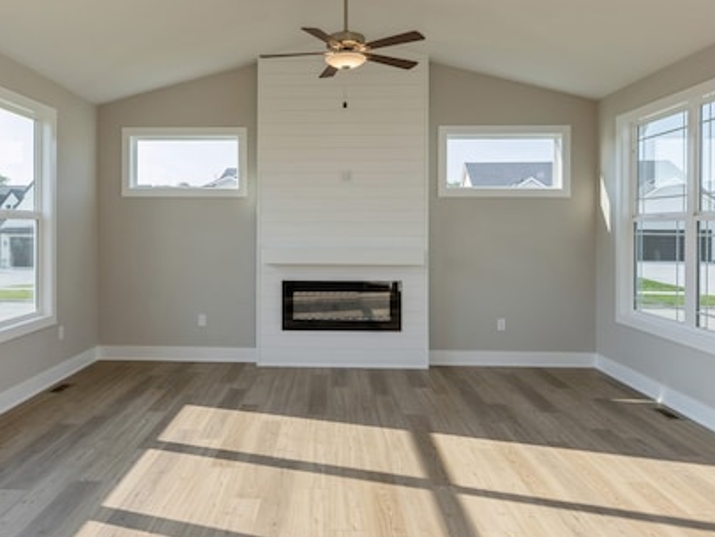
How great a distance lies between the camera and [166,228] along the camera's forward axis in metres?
5.79

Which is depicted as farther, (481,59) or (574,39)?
(481,59)

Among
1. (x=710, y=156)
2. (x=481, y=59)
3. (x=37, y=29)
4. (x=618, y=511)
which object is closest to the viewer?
(x=618, y=511)

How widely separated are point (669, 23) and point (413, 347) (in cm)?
347

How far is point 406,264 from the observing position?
5.67 metres

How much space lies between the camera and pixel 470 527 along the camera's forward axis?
8.94 feet

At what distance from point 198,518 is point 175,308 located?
3481mm

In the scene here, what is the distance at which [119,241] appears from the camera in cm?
578

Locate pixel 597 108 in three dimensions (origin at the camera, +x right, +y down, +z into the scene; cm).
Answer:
(244, -165, 590)

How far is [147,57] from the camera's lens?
15.2ft

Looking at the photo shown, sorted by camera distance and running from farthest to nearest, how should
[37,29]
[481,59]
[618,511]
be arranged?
[481,59] → [37,29] → [618,511]

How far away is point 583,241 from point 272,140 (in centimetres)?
335

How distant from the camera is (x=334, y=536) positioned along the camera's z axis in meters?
2.59

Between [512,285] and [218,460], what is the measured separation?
146 inches

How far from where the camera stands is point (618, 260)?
18.1 ft

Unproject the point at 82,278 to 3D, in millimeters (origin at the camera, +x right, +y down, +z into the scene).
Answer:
(-2762, 94, 5410)

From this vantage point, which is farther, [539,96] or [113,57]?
[539,96]

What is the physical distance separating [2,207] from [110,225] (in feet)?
5.32

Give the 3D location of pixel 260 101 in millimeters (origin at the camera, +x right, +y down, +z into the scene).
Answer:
(-1001, -1713, 5576)

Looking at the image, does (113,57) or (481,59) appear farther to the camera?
(481,59)

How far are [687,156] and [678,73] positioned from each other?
65 centimetres

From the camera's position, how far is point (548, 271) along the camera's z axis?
6004 mm

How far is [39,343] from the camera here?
4.58 m
